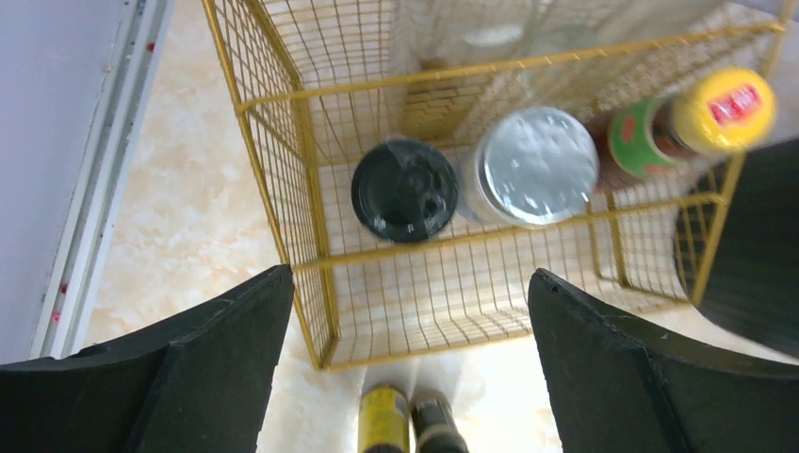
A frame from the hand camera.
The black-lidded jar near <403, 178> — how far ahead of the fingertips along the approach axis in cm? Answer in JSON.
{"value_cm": 8.5}

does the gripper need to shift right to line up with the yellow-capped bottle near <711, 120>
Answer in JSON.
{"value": true}

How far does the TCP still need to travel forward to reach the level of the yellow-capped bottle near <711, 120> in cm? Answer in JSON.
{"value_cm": 5.3}

